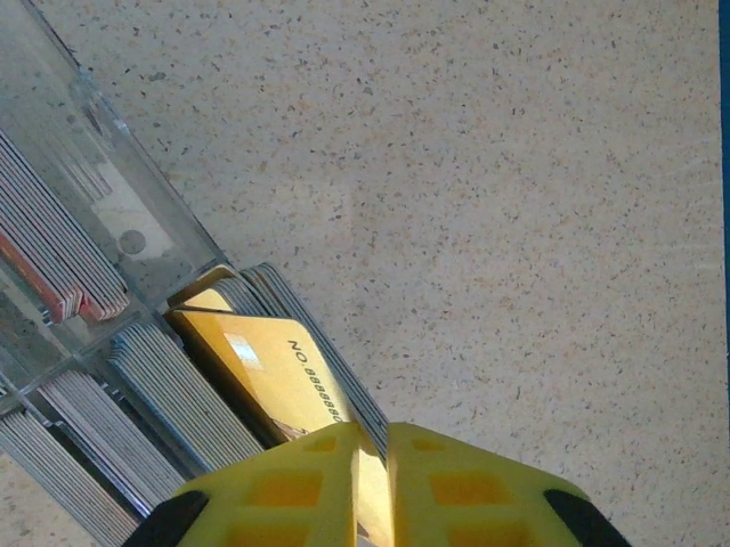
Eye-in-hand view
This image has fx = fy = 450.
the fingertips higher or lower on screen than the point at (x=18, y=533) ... Higher
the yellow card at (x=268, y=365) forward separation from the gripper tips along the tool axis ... 1.3 centimetres
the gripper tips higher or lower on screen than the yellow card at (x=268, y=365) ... Lower
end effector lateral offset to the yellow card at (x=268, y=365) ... Left by 2.3 centimetres
